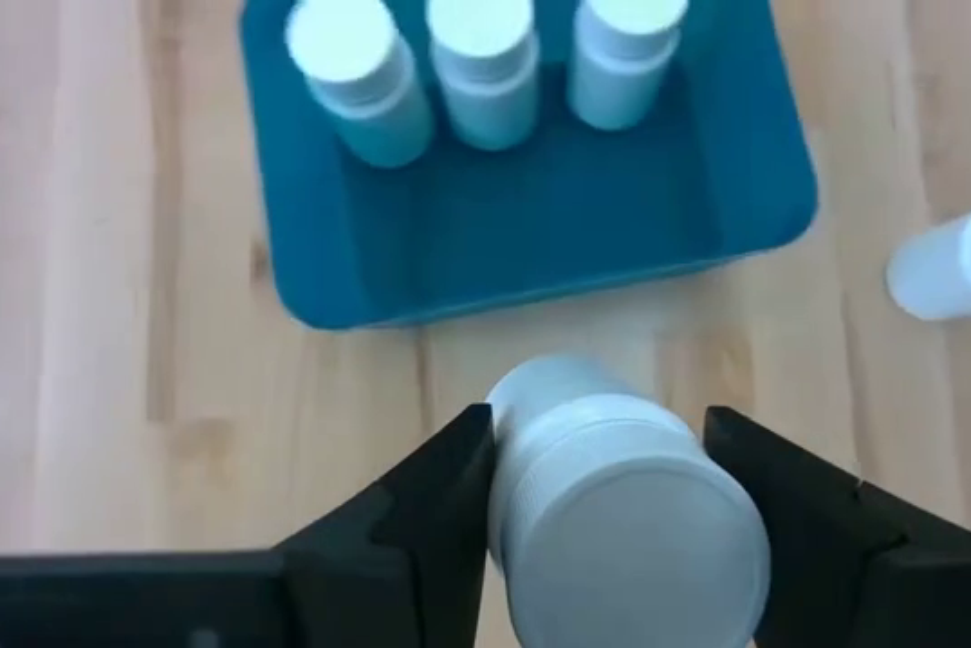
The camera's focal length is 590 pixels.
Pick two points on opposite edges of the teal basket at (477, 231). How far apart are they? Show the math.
Physical span ≈ 19.5 cm
Edges: (260, 166), (802, 132)
Span in pixels = √((802 − 260)² + (166 − 132)²) = 543 px
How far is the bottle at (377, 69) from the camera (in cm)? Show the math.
Physical span ≈ 3.8 cm
Edges: (318, 102), (410, 51)
Span in pixels = √((410 − 318)² + (102 − 51)²) = 105 px
Depth = focal length × physical span ÷ span in pixels = 590 × 3.8 ÷ 105 = 21.4 cm
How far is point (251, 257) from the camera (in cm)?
26.9
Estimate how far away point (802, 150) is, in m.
0.21
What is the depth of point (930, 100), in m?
0.29
